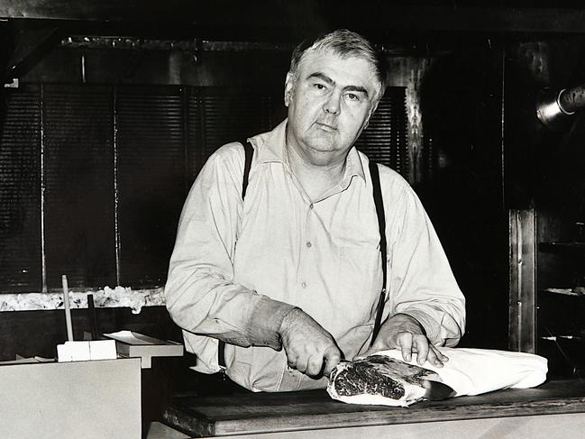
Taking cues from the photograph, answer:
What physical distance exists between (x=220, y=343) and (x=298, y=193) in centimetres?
49

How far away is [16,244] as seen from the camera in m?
5.13

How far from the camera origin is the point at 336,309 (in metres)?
2.35

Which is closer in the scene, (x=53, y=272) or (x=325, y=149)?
(x=325, y=149)

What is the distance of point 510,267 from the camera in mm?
4719

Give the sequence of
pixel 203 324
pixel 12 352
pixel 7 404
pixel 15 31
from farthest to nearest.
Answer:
pixel 12 352
pixel 15 31
pixel 203 324
pixel 7 404

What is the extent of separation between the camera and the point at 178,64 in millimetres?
5359

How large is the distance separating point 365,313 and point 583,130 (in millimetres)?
2700

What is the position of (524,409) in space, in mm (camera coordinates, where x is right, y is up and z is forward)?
(491, -403, 1751)

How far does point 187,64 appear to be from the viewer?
17.6 feet

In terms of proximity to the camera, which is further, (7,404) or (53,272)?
(53,272)

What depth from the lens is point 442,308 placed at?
2.28 m

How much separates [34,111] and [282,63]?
1617mm

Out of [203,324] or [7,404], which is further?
[203,324]

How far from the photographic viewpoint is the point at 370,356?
1.94m

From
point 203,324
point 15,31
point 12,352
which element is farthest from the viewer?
point 12,352

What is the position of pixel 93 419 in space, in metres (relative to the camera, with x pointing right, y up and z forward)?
(-0.37, -0.37, 1.53)

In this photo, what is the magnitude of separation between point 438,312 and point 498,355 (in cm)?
28

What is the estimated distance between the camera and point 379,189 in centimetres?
245

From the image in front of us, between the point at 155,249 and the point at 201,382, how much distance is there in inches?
118

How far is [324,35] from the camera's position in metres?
2.28

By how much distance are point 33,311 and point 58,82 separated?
4.75 ft

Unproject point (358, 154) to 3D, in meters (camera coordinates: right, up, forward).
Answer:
(0.20, 0.20, 2.49)
